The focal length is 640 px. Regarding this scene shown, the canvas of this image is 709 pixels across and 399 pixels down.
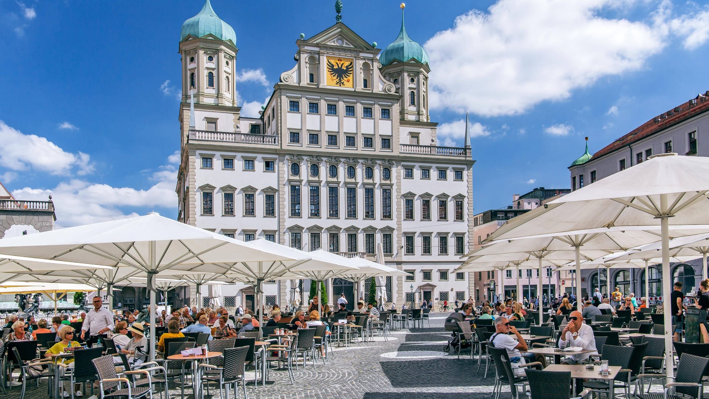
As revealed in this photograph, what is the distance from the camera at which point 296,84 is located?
168 ft

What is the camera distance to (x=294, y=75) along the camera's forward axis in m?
51.6

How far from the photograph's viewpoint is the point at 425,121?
200ft

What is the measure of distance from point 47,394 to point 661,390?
1048cm

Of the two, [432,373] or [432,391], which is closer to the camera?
[432,391]

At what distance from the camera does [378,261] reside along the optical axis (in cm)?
3984

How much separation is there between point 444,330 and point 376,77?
102 feet

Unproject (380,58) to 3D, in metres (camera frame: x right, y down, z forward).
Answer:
(2.65, -14.32, 64.81)

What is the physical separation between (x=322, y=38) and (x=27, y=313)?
30648 mm

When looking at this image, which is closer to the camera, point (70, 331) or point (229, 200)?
point (70, 331)

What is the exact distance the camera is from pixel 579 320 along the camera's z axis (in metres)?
9.72

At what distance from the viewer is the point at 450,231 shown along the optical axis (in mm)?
55062

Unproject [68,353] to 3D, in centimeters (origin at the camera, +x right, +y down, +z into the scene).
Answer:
(-481, 259, 1069)

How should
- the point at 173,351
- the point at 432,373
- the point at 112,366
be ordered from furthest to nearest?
the point at 432,373 > the point at 173,351 > the point at 112,366

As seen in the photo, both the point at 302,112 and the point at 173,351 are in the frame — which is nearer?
the point at 173,351

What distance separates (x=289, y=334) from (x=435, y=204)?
41.1 meters

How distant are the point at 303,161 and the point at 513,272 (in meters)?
39.4

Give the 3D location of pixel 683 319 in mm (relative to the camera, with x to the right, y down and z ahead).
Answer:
(6804, 2479, 13156)

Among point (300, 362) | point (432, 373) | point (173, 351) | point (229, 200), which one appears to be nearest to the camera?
point (173, 351)

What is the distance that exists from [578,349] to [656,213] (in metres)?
2.43

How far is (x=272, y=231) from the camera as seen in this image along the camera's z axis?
5003 centimetres

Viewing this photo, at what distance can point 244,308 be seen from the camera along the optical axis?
158 feet

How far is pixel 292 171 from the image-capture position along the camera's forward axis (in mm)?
50719
